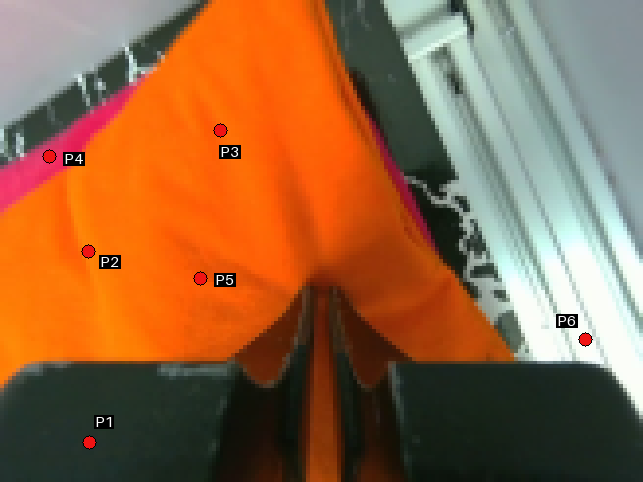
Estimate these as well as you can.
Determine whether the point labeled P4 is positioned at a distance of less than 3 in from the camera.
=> no
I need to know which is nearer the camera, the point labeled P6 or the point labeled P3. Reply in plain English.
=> Should be the point labeled P3.
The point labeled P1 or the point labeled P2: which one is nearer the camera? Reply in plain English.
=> That would be the point labeled P1.
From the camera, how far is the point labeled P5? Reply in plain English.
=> Somewhere near 5.6 in.
